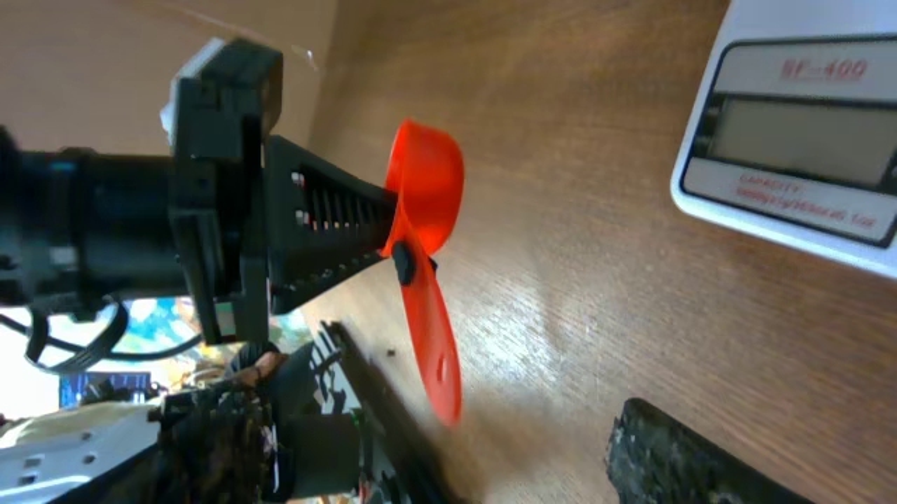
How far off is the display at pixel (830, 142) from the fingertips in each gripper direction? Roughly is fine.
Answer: 12cm to the right / 4cm up / 7cm forward
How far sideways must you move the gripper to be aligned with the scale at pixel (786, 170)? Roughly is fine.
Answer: 11cm to the right
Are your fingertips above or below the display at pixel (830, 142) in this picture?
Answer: Below
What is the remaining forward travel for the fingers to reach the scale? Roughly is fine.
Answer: 7cm
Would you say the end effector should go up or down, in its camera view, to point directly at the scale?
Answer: Up
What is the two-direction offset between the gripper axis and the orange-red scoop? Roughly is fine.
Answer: 1cm to the left / 2cm up
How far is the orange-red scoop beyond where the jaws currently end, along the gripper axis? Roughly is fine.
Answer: 11cm
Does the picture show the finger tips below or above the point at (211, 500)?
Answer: Above
